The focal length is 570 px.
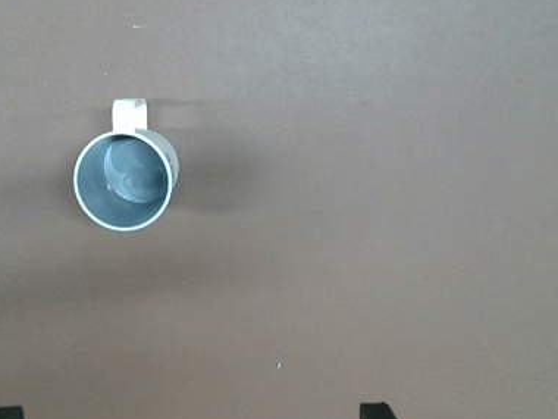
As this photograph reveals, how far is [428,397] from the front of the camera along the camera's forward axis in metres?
0.627

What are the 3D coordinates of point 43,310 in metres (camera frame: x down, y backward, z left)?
(0.107, -0.581, 0.249)

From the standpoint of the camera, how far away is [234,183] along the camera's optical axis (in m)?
0.566

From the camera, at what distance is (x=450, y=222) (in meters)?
0.588

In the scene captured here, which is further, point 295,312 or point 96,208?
point 295,312

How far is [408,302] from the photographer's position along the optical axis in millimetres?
603

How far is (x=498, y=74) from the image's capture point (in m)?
0.559

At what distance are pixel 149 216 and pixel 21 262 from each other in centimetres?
18.8

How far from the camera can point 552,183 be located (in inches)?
23.06

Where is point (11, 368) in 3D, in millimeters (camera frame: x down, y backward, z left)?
(172, -592, 290)

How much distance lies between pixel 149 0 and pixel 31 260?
28.7 centimetres

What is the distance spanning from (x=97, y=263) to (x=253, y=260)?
6.33 inches

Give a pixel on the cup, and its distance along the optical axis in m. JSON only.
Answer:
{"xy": [125, 178], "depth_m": 0.551}

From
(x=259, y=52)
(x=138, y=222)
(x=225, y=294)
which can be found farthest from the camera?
(x=225, y=294)

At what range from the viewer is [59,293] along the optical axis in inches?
22.75

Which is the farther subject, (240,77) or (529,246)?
(529,246)

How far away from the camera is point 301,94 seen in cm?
55.2

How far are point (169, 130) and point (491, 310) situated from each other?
38.0 centimetres
